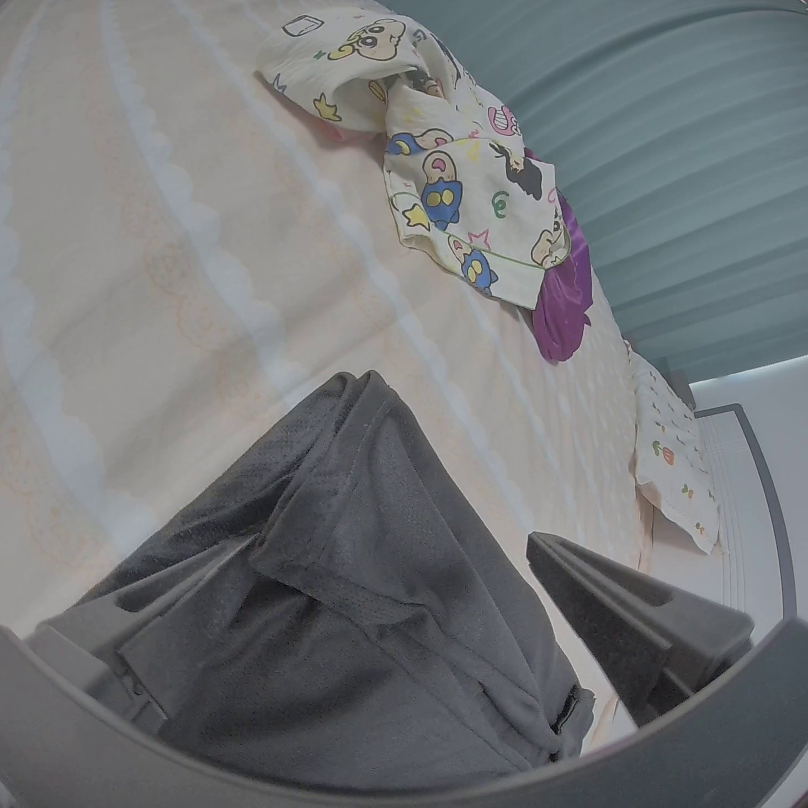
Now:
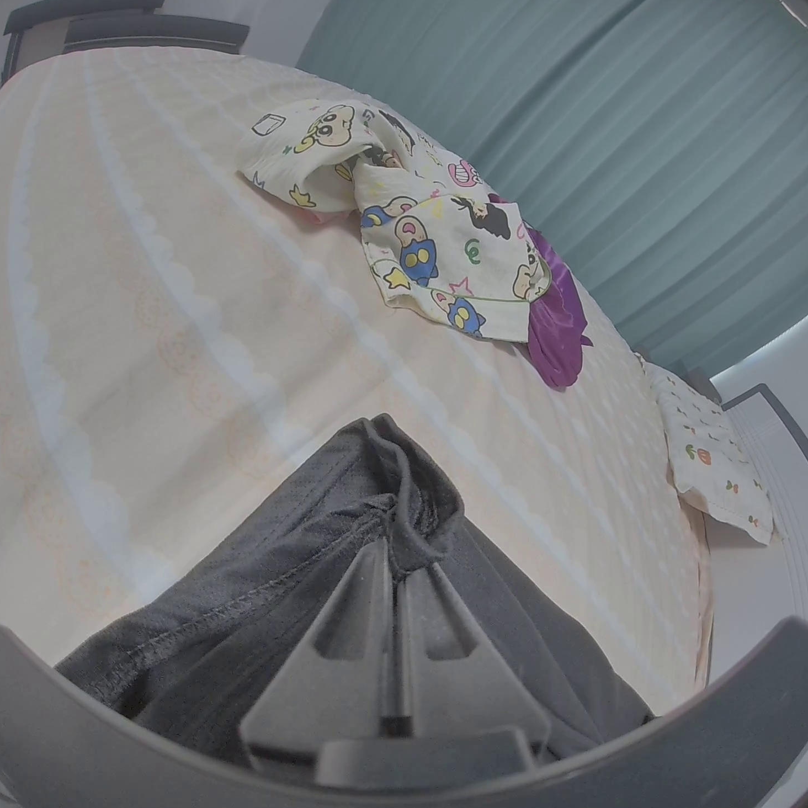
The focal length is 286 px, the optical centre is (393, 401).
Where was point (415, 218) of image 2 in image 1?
[447, 155]
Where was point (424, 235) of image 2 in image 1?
[453, 176]
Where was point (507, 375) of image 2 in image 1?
[508, 339]
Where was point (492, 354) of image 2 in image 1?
[497, 315]
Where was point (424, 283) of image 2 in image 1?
[443, 227]
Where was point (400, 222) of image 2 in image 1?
[430, 156]
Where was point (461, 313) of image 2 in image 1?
[474, 266]
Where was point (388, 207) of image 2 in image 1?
[420, 138]
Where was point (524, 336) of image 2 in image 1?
[531, 303]
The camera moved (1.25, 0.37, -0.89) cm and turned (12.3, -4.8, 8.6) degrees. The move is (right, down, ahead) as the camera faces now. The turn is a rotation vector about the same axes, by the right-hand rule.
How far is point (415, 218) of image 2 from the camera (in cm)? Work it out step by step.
Same point in image 1: (447, 155)
Lens distortion: too large to triangulate
Estimated depth ≈ 20.1 cm
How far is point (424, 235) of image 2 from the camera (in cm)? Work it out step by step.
Same point in image 1: (453, 176)
Lens distortion: too large to triangulate
Estimated depth ≈ 21.1 cm
